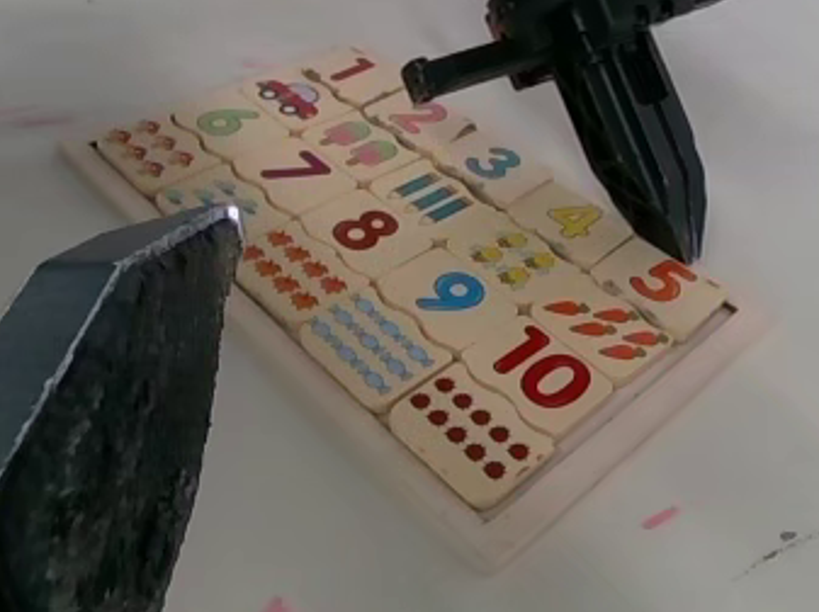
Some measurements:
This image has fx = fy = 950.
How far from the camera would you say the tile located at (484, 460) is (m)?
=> Roughly 0.233 m from the viewpoint.
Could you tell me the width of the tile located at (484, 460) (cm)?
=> About 3.5 cm across.
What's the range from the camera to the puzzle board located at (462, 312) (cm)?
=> Estimated at 27.1 cm.
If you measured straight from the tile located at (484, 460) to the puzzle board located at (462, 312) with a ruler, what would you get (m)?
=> I'd say 0.050 m.
